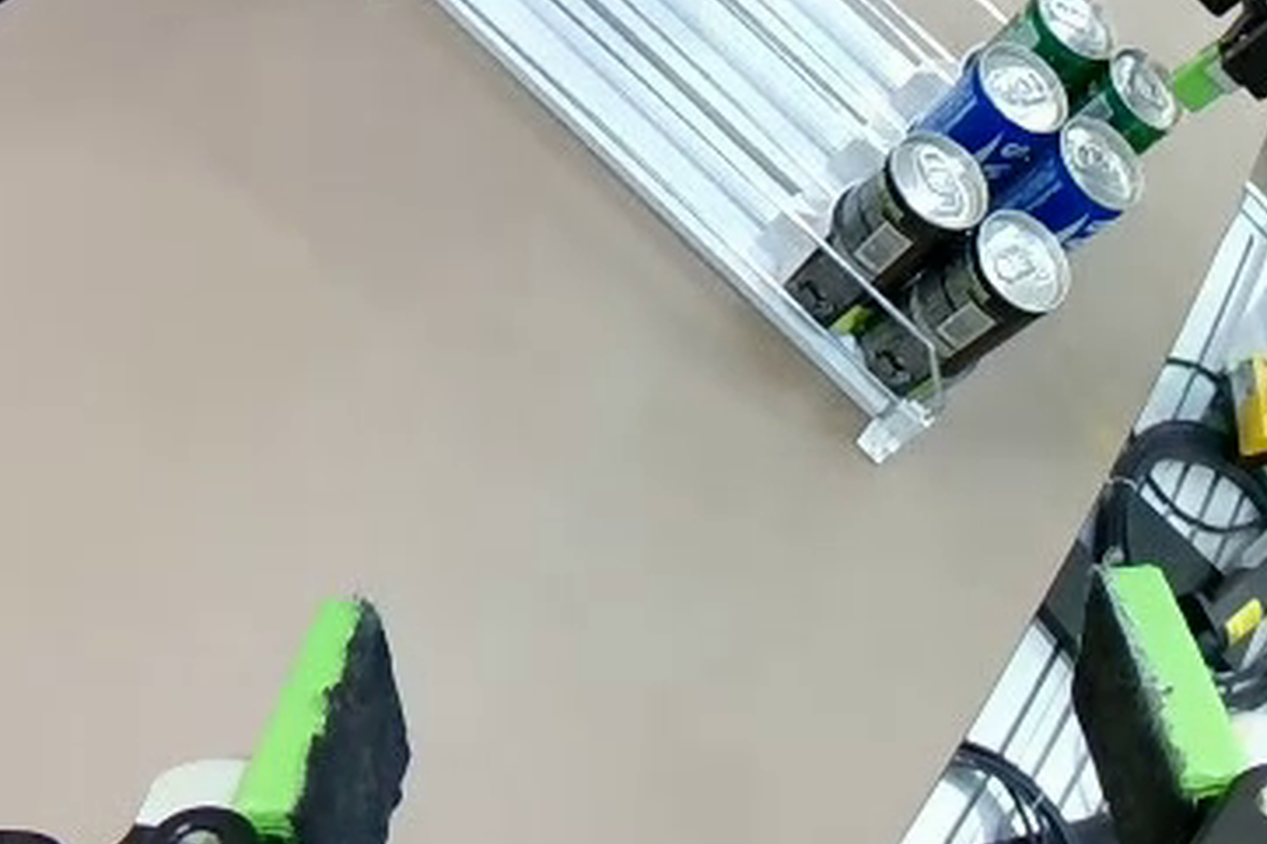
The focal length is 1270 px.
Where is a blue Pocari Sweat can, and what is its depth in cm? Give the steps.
Position in the image: (999, 113)
Edges: (959, 76), (1052, 151)
Apparent size = √((1052 - 959)² + (151 - 76)²) = 119 px
Actual size ≈ 5.9 cm
Depth = focal length · actual size / apparent size = 1270 · 5.9 / 119 = 63.0 cm
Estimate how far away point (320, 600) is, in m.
0.51
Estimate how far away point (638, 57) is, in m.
0.69
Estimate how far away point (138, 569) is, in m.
0.48
